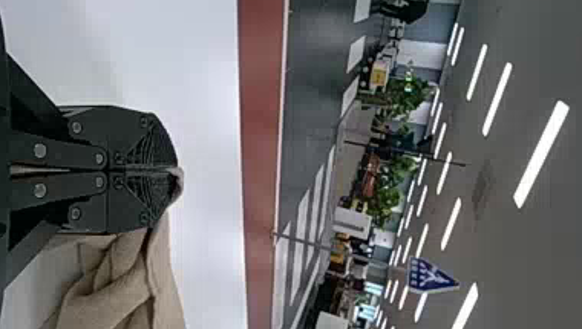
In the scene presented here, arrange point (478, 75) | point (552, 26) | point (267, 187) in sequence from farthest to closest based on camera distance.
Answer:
point (478, 75)
point (552, 26)
point (267, 187)

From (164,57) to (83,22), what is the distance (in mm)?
108

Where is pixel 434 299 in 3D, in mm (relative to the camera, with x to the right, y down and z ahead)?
(2877, 2715, 6612)

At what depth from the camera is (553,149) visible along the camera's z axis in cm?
348.8

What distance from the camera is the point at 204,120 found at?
19.42 inches

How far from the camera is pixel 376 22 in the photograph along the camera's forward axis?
346.96 inches

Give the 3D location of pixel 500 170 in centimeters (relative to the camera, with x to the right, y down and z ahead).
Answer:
(308.5, 9.1, 488.8)

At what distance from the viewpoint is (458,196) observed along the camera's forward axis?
6863mm

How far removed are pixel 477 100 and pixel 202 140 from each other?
26.352 feet

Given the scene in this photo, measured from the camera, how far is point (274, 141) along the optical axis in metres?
3.307

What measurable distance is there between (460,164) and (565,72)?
3823 mm

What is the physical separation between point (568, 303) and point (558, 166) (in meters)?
1.336

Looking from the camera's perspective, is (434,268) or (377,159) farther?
(377,159)

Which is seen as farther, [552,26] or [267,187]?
[552,26]

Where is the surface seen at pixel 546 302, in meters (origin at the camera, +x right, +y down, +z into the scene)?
(2.374, 1.286, 3.058)

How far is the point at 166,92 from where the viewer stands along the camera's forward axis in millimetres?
400

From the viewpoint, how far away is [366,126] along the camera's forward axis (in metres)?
9.957

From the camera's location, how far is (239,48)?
7.330 feet

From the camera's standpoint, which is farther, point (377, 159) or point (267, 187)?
point (377, 159)

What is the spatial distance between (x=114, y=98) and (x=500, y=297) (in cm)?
482.5

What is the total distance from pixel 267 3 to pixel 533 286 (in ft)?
12.067

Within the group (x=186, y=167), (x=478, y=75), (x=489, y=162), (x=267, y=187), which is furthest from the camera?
(x=478, y=75)

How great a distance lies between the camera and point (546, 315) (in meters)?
3.019
